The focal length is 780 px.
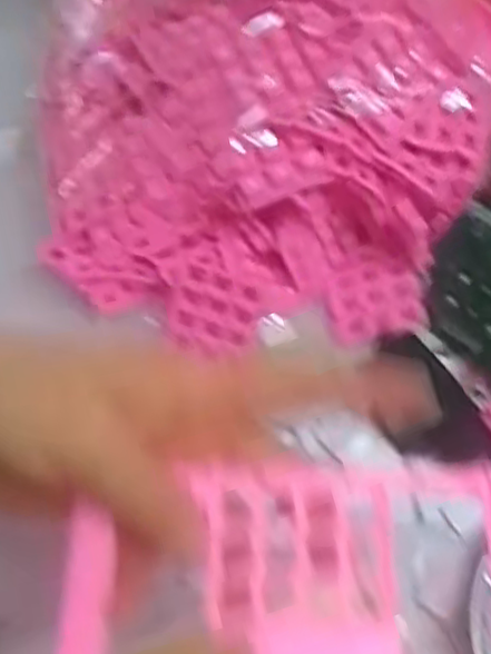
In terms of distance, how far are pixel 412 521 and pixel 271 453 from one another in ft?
0.542

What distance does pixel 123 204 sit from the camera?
0.414m

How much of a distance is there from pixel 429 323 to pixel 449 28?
0.168 metres

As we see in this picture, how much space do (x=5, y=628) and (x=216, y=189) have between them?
241 mm

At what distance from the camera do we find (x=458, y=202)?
16.65 inches

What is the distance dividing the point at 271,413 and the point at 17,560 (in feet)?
0.633

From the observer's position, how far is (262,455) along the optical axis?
0.904 ft

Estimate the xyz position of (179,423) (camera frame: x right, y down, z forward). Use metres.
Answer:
(-0.023, 0.033, 0.270)

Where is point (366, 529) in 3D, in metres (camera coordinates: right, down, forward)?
(0.042, 0.070, 0.264)

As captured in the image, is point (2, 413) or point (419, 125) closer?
point (2, 413)

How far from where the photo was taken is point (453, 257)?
1.407 feet

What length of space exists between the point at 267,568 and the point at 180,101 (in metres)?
0.253

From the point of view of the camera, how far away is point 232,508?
26.6 cm

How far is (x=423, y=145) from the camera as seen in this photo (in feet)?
1.331

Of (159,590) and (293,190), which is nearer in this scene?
(159,590)

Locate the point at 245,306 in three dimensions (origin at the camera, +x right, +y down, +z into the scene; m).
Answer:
(0.000, -0.010, 0.413)

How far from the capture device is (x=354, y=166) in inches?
15.87

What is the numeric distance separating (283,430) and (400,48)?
22.1 cm

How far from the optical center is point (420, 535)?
0.405 meters

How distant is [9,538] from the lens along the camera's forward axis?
40.2 centimetres

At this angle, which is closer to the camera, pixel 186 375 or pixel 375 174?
pixel 186 375
